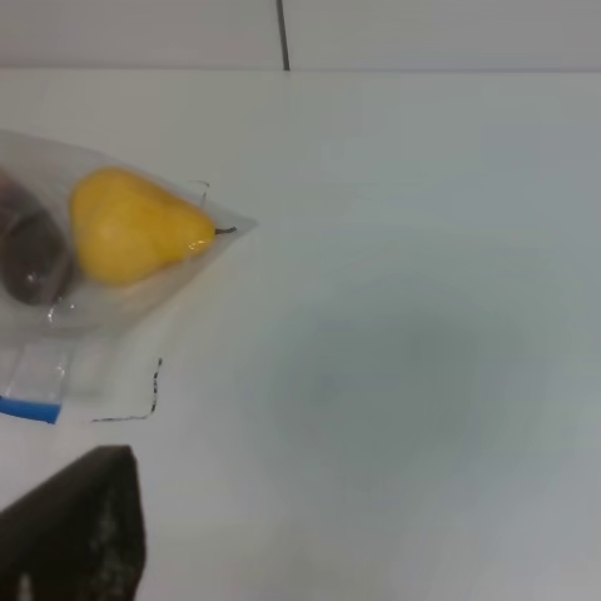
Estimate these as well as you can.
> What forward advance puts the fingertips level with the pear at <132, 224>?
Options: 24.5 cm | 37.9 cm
37.9 cm
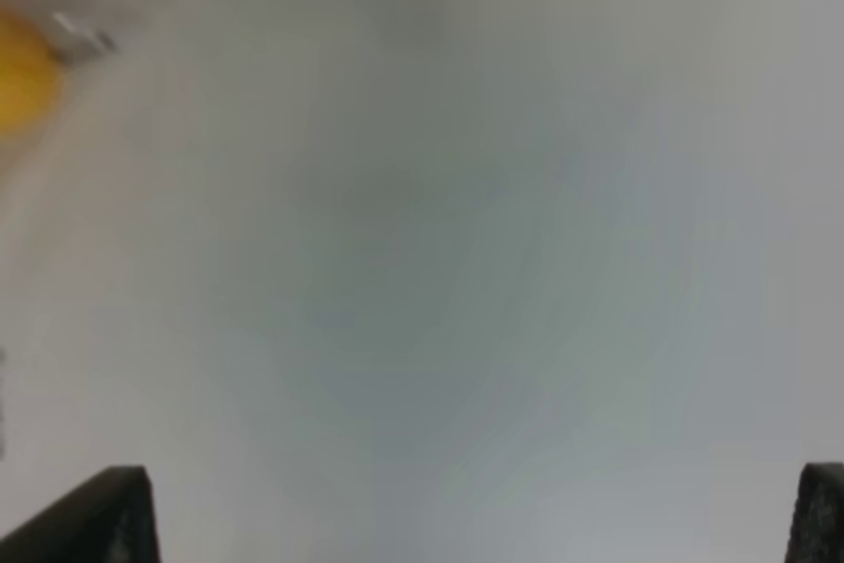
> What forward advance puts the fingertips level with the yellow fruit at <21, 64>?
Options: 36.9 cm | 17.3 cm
17.3 cm
